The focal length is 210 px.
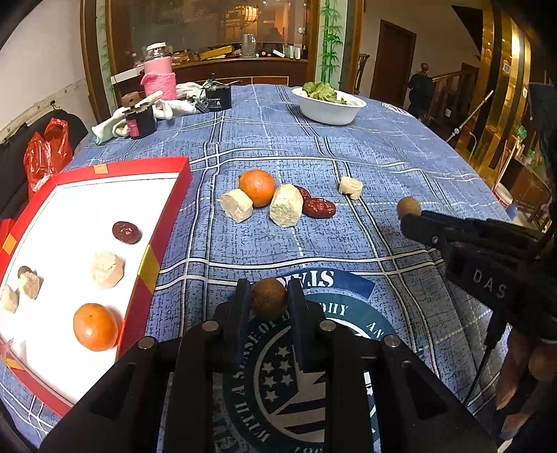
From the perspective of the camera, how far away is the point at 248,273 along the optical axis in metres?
0.154

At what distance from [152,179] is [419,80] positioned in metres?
3.356

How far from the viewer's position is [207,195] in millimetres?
202

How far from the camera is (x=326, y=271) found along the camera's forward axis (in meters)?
0.152

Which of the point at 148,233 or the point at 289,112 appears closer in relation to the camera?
the point at 148,233

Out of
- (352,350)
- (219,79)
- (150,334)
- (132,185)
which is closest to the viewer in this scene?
(352,350)

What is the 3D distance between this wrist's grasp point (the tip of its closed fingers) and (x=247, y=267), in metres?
0.032

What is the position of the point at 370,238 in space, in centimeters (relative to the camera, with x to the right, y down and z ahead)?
(9.3, 0.9, 17.8)

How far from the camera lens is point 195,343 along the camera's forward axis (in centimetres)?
6.7

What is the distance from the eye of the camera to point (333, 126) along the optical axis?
0.362m

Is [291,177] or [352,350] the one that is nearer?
[352,350]

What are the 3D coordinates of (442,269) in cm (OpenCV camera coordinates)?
(16.7, 3.9, 15.3)

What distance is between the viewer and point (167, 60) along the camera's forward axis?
1.108 feet

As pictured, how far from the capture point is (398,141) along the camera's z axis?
0.347m

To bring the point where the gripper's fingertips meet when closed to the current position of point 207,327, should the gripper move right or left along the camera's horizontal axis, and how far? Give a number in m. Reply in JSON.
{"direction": "left", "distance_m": 0.024}

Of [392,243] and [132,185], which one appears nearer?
[392,243]

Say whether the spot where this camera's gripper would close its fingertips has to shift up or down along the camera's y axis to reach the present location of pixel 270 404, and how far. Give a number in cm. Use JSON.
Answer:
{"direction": "down", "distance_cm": 6.3}

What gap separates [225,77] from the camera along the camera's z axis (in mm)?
943

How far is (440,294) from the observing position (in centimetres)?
13.5

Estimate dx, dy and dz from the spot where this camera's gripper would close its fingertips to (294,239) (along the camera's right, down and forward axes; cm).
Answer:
(2.2, -2.6, 4.4)

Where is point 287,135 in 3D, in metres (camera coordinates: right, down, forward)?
(0.030, -0.143, 0.309)

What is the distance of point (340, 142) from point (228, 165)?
0.175 meters

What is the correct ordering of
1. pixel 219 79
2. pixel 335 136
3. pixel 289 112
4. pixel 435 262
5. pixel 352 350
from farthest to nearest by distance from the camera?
pixel 219 79 > pixel 289 112 > pixel 335 136 > pixel 435 262 > pixel 352 350

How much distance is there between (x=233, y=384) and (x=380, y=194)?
9.26 inches

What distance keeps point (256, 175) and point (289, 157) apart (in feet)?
0.301

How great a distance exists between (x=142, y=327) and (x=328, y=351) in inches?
4.54

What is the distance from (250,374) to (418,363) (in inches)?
3.56
